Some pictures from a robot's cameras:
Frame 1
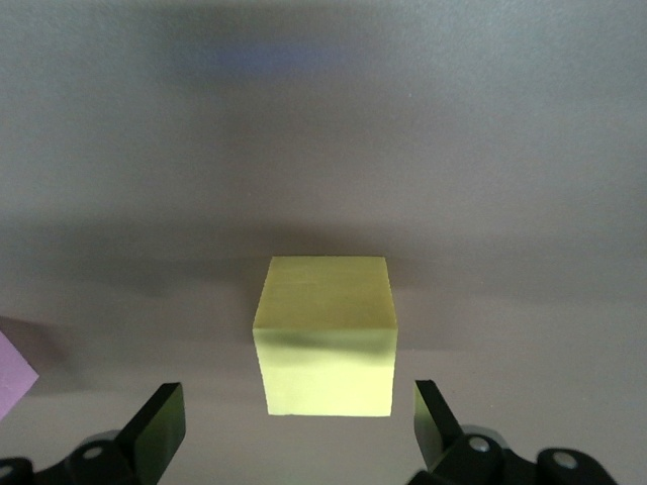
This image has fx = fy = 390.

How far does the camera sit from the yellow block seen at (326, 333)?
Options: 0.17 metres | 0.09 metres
0.17 metres
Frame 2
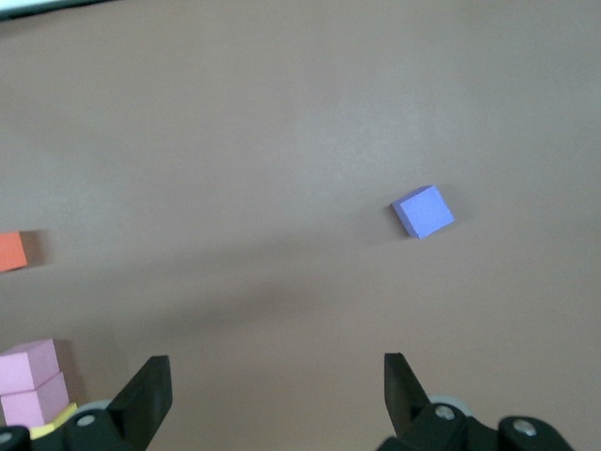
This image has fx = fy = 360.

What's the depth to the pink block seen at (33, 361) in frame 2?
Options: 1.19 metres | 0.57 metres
0.57 metres
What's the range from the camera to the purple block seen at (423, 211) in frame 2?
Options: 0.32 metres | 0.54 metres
0.54 metres
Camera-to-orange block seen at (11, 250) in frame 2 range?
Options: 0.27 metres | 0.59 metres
0.59 metres
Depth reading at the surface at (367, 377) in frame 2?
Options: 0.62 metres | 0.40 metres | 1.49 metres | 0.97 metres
0.62 metres
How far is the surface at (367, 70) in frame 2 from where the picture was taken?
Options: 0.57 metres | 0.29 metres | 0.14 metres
0.57 metres
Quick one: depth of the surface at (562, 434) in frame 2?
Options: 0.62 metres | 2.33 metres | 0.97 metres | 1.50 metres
0.62 metres
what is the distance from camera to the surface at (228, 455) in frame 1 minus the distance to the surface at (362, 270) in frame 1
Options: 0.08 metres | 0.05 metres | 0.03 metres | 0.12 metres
0.12 metres
